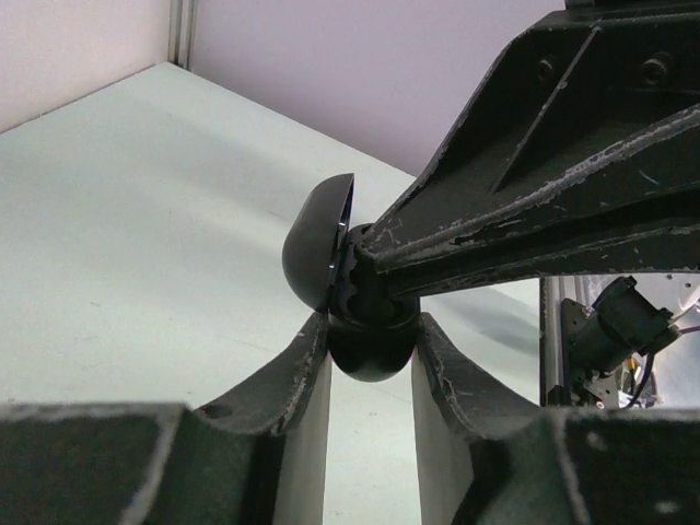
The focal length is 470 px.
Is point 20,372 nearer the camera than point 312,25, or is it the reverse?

Point 20,372

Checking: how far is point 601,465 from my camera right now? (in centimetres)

About 3.0 centimetres

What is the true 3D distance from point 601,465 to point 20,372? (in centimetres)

About 46.5 centimetres

